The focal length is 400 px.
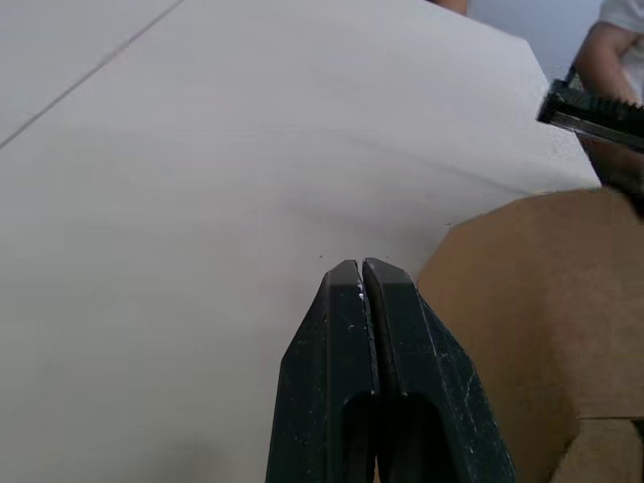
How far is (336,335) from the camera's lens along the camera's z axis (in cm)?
6.5

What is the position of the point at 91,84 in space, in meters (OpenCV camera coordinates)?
(-0.152, -0.103, 0.257)

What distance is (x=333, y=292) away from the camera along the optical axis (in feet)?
0.241

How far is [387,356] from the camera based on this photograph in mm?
62

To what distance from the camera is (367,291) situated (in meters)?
0.079

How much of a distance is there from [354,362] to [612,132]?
134mm

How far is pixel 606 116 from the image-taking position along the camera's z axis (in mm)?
134

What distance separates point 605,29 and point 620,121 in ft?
3.200

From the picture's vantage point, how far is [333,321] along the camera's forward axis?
0.067m

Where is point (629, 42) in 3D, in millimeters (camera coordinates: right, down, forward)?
(645, -415, 822)

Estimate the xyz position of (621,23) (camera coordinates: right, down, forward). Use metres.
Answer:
(0.637, -0.461, 0.833)

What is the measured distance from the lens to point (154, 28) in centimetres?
33.4

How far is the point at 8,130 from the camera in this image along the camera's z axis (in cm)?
21.1

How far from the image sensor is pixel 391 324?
6.6 centimetres

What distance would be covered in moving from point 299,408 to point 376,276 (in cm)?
3.0

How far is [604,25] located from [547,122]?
98.9cm

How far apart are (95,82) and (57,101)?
1.26 inches
